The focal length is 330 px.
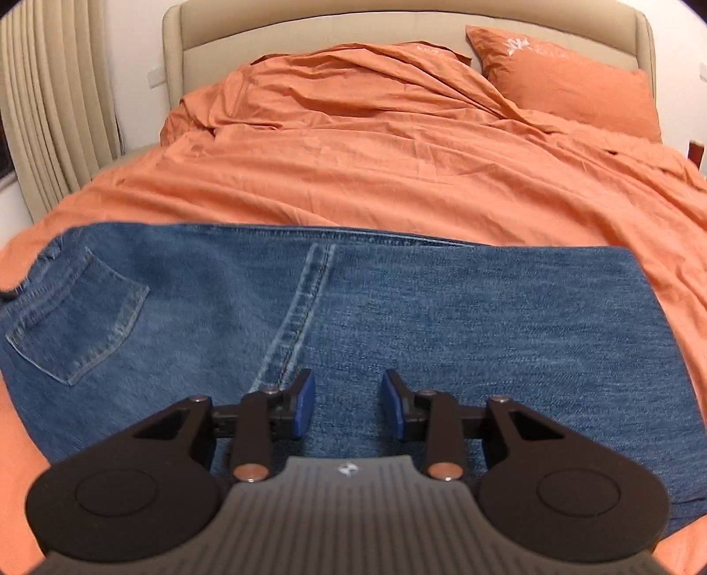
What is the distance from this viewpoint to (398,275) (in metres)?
0.230

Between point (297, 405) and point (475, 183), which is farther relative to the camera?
point (475, 183)

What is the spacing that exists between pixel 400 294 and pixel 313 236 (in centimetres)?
9.9

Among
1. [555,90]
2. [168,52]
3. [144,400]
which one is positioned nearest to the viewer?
[144,400]

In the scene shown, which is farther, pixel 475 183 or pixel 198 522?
pixel 475 183

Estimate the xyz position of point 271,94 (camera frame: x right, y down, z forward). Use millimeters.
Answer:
(-189, -498, 687)

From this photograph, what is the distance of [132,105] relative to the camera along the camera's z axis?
46.51 inches

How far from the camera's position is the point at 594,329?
16.8 centimetres

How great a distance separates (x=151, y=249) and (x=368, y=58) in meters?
0.705

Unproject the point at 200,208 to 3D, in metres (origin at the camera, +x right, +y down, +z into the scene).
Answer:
(-0.171, -0.102, 0.346)

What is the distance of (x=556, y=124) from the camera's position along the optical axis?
0.576 metres

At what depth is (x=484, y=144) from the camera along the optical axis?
0.478 meters

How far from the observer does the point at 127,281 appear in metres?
0.247

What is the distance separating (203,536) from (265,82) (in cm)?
90.1

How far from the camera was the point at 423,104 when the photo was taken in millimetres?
629

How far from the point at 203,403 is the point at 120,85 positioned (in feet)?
6.108

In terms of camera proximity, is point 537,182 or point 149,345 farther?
point 537,182

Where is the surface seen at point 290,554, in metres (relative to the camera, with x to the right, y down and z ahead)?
(-0.008, 0.037, 0.036)

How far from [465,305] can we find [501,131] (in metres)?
0.496

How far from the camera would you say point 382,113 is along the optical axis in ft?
2.062

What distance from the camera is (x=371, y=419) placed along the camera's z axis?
0.150 metres

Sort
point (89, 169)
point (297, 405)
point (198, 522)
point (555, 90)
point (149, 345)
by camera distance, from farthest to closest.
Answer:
point (89, 169), point (555, 90), point (149, 345), point (297, 405), point (198, 522)

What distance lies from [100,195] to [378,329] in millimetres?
550
